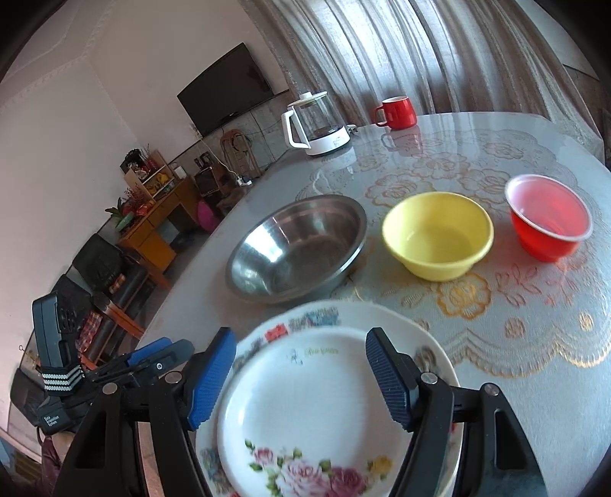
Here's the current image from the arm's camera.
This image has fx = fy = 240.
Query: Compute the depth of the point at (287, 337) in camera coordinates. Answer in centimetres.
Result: 18.5 cm
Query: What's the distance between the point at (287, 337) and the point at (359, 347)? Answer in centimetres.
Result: 5.9 cm
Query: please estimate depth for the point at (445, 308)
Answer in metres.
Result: 0.178 m
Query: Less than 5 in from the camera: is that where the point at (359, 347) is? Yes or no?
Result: No
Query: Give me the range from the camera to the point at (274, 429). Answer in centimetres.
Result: 15.7 cm
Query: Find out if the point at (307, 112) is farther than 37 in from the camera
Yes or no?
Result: No
